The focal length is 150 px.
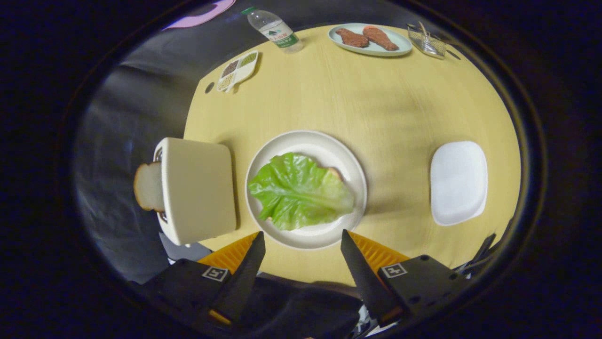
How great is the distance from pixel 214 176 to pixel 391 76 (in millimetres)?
425

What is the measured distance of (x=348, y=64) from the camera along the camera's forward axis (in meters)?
0.23

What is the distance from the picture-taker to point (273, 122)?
0.29 m

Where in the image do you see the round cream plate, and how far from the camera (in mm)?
[351, 163], 218 mm

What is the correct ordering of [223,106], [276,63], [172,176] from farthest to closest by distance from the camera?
[223,106] > [276,63] > [172,176]

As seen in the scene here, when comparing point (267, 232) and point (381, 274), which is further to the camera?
point (267, 232)

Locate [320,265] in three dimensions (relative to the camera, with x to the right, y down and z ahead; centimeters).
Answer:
(3.1, 20.5, 25.9)

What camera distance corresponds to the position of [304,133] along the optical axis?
23.2 centimetres

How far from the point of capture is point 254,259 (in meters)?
0.10

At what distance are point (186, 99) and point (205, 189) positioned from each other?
0.69 m

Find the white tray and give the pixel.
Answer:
(458, 182)

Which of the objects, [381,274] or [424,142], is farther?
[424,142]

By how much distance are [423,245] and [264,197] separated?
0.31 metres

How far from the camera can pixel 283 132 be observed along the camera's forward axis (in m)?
0.28

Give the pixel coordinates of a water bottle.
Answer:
(275, 30)

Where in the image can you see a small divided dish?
[238,70]

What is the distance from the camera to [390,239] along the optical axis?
0.21m

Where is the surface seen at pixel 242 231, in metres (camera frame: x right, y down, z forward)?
(-0.149, 0.152, 0.325)

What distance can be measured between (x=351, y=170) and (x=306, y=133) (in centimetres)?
9.5

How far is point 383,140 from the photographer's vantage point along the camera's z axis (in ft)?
0.72

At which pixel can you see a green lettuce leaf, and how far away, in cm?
[299,190], 23.9 cm

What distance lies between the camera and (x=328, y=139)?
0.22m

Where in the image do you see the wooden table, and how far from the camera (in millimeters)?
(390, 103), 210 millimeters
